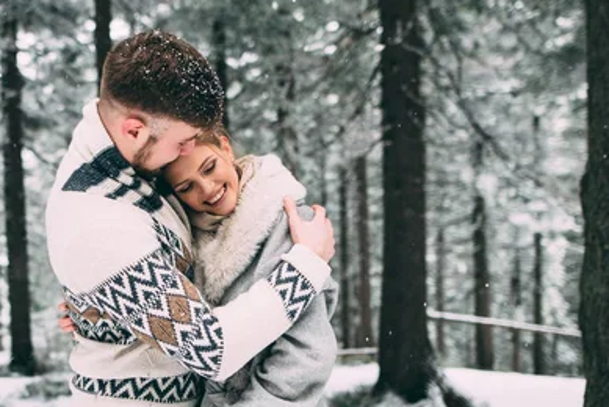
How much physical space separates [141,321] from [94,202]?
41cm

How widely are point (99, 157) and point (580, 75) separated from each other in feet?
32.5

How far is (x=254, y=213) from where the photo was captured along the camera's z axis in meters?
2.23

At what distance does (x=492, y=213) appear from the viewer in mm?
19666

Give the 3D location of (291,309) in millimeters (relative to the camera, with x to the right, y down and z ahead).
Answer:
(-40, 331, 2034)

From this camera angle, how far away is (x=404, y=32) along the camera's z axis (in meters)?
8.36

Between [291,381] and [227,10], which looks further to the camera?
[227,10]

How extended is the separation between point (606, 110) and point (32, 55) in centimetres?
1069

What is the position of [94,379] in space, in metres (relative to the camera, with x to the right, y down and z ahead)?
(-0.74, 0.62, 2.25)

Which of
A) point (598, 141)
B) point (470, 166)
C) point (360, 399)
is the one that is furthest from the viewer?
point (470, 166)

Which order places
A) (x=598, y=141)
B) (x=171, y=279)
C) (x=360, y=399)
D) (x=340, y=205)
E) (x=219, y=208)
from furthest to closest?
(x=340, y=205) → (x=360, y=399) → (x=598, y=141) → (x=219, y=208) → (x=171, y=279)

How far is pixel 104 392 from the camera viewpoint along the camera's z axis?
223 centimetres

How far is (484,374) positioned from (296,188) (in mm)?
10193

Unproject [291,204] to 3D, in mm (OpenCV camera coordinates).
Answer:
(-46, 3, 2302)

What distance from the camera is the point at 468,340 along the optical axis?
96.1 ft

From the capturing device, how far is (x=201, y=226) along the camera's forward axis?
7.99 feet

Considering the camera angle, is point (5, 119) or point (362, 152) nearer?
point (362, 152)

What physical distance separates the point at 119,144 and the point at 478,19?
30.0ft

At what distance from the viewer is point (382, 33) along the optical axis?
28.9 ft

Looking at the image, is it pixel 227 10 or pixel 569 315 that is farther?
pixel 569 315

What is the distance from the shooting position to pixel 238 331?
1935 mm

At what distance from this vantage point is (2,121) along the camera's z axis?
11867 mm

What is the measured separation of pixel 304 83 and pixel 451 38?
8.42ft
